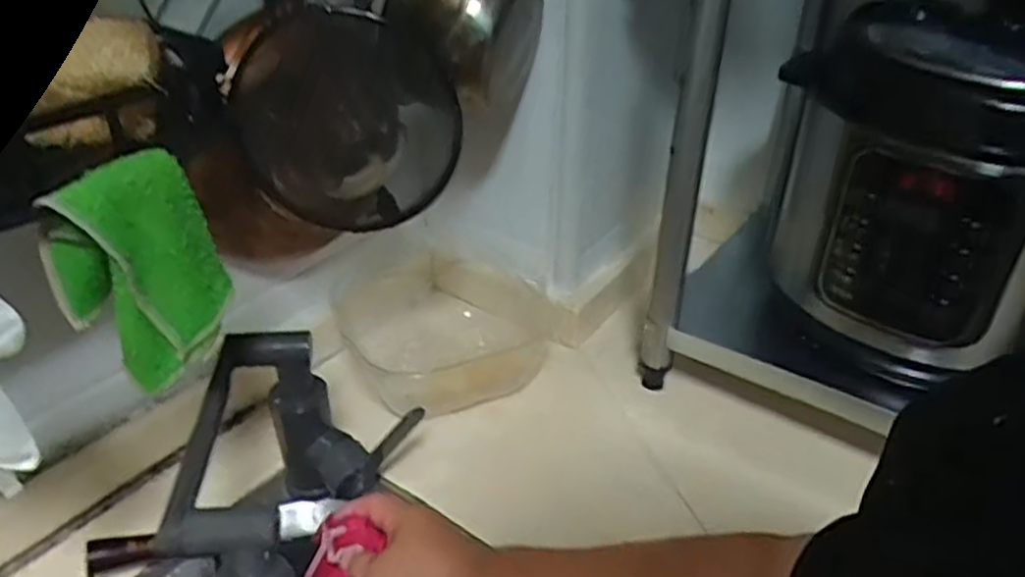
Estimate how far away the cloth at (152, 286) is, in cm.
44.4
